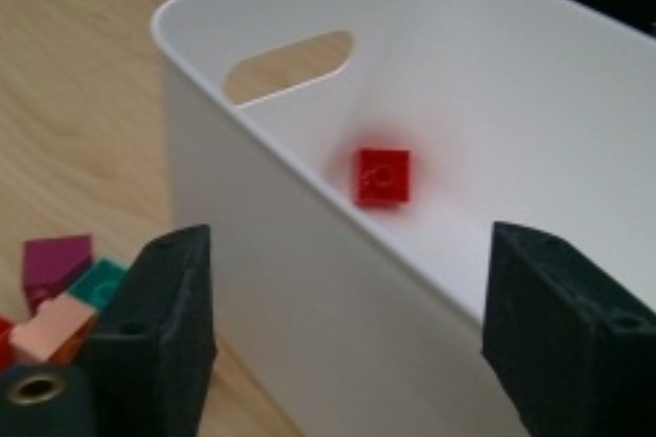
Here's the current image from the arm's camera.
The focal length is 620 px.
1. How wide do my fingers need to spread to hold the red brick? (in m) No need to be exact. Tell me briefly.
The width across the red brick works out to 0.03 meters.
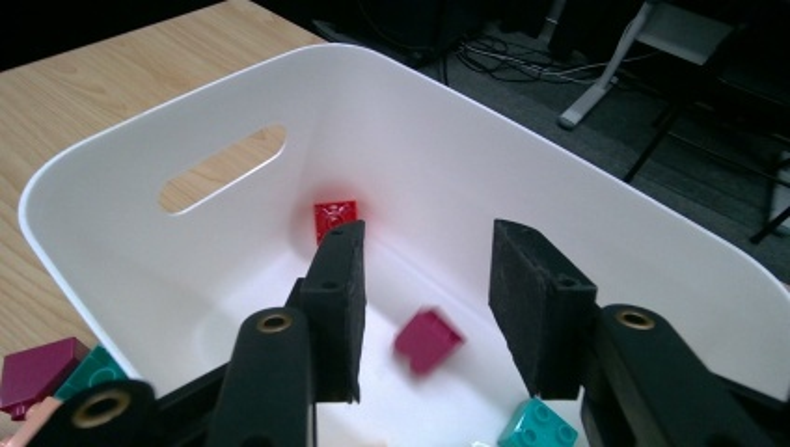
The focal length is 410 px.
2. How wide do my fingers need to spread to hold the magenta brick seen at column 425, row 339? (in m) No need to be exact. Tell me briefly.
The width across the magenta brick seen at column 425, row 339 works out to 0.04 meters.
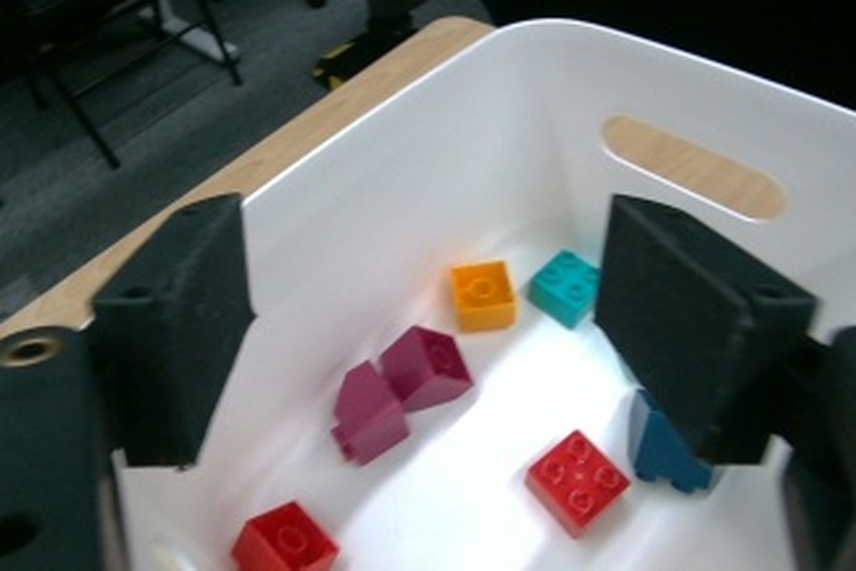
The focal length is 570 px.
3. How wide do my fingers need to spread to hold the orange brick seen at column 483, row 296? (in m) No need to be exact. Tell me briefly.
The width across the orange brick seen at column 483, row 296 works out to 0.03 meters.
